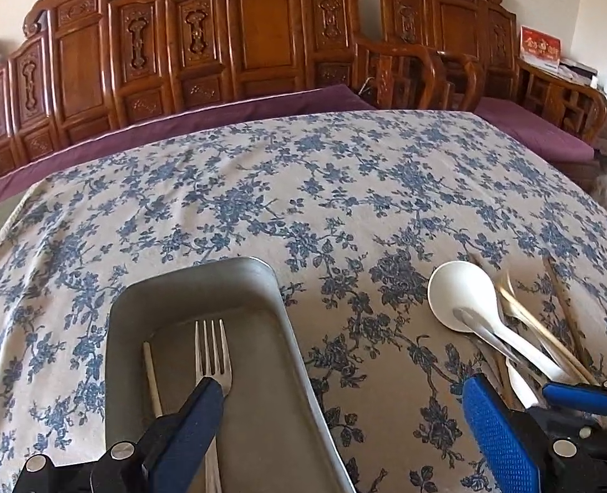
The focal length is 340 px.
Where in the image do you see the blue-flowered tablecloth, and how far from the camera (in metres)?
[345, 188], 0.417 metres

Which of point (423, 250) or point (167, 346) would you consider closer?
point (167, 346)

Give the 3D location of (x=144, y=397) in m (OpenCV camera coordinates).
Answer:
(-0.117, 0.103, 0.209)

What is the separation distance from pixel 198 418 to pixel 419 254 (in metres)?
0.28

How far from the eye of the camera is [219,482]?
0.17 meters

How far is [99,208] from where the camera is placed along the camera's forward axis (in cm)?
42.6

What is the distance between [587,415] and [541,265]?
19.7 centimetres

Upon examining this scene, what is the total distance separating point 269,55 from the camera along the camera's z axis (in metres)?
1.11

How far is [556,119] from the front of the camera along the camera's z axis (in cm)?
107.4

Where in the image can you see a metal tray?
(288, 331)

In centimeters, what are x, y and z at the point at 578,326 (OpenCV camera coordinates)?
(25.8, 6.9, 23.8)

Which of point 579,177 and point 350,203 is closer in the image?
point 350,203

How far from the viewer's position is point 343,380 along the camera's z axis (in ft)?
0.73

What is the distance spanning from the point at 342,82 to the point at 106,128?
90.6cm

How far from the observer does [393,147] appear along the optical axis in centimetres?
51.6

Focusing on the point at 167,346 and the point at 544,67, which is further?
the point at 544,67

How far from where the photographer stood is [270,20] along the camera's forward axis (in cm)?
104.9

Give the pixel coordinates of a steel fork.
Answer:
(214,371)

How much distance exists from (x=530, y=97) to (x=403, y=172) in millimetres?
1313

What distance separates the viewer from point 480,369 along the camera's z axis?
0.720ft
